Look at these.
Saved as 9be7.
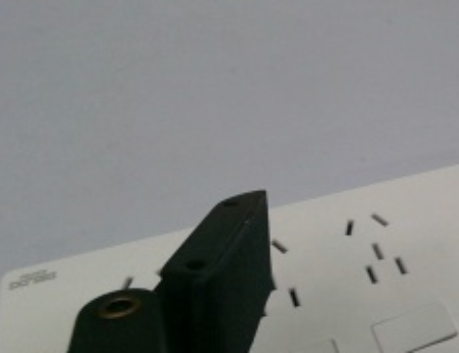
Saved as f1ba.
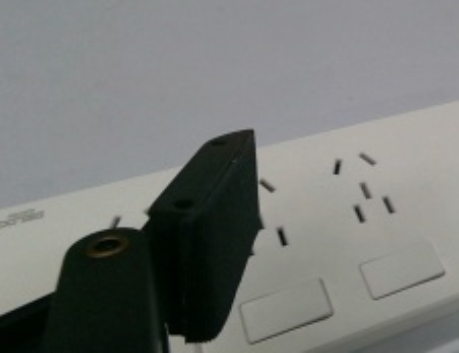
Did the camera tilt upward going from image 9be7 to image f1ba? no
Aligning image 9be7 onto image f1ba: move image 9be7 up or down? up
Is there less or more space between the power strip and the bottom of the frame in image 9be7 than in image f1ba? less
